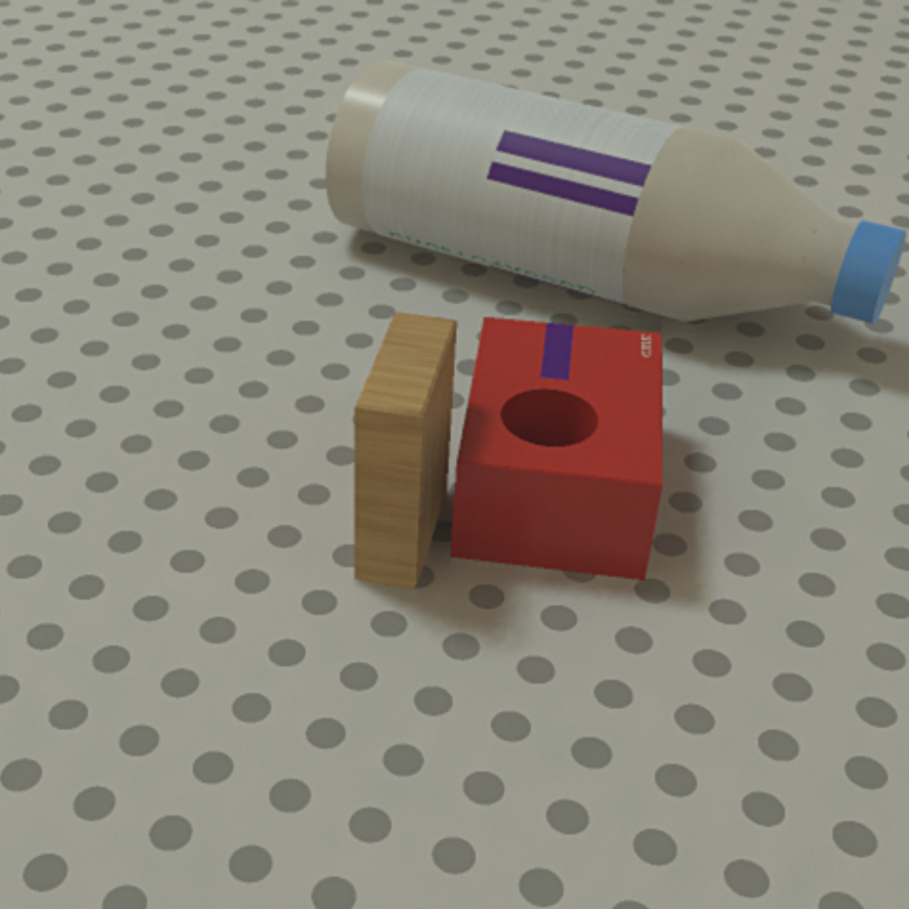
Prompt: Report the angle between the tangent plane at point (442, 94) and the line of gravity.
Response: 76°

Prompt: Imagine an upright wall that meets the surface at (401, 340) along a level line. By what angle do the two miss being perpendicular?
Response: 0°

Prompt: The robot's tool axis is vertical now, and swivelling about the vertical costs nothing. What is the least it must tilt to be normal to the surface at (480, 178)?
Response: 65°

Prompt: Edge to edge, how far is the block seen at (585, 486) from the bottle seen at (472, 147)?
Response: 40 millimeters

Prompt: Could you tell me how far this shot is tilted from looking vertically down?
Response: 52°

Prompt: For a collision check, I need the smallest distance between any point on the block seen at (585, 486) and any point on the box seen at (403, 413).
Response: 4 millimeters

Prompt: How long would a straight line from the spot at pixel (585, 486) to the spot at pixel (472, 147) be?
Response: 152 millimeters

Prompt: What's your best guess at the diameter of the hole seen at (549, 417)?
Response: 26 millimeters

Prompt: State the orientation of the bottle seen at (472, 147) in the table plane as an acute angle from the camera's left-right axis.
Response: 27°

